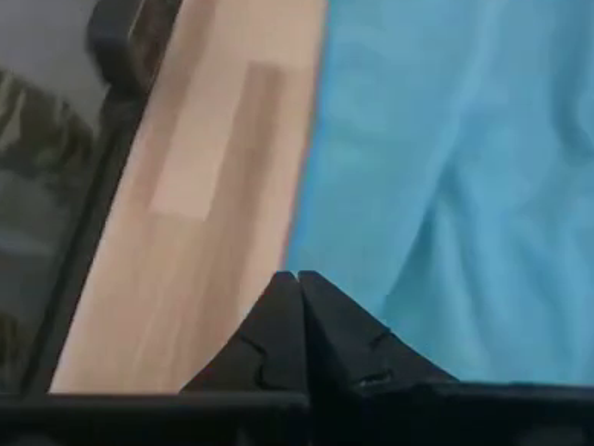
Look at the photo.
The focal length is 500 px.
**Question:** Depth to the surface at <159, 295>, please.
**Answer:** 251mm

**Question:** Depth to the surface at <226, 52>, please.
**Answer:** 312mm

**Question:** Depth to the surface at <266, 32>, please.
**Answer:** 321mm

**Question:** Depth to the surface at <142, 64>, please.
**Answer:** 268mm

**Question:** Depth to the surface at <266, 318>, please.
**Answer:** 81mm

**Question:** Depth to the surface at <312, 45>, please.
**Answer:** 320mm

